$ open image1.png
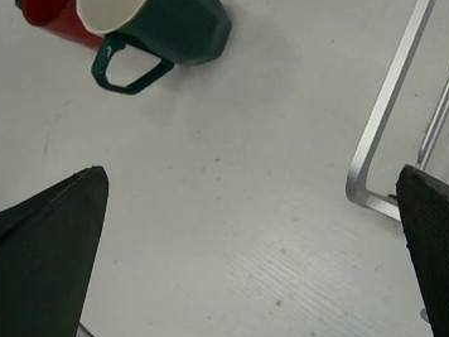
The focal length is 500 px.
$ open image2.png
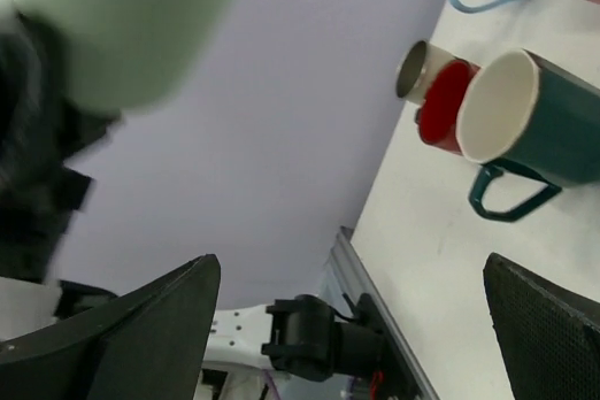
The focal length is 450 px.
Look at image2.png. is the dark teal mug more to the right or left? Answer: right
